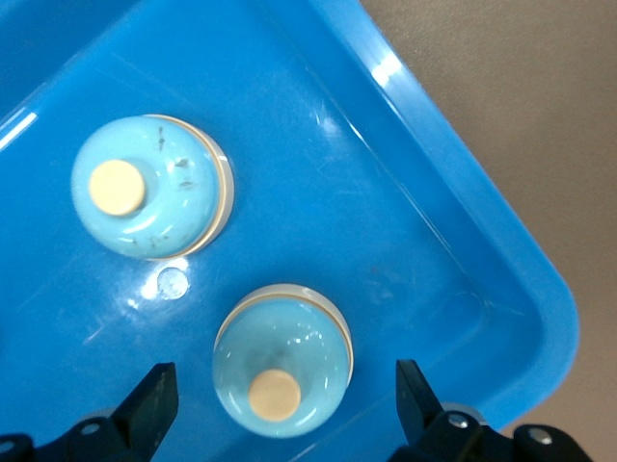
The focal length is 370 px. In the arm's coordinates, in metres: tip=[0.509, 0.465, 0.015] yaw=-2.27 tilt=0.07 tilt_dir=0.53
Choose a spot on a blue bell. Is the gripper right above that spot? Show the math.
Blue bell: pixel (281, 362)
Spot straight below the gripper: (286, 368)
Offset right in the image ≈ 0.001 m
Offset up in the image ≈ 0.011 m
Image right, in the arm's axes = (cos(yaw), sin(yaw)) = (cos(-2.27), sin(-2.27)) = (-0.644, -0.765)
Image up, in the arm's axes = (-sin(yaw), cos(yaw)) = (0.765, -0.644)
Move = offset right · image right + offset up · image up = 0.001 · (-0.644, -0.765) + 0.011 · (0.765, -0.644) = (0.008, -0.008) m
Goal = tip + move = (0.509, 0.465) + (0.008, -0.008) = (0.517, 0.457) m
Distance to move = √(0.008² + (-0.008)²) = 0.011 m
Lined up (within 0.02 m)? 0.011 < 0.02, so yes
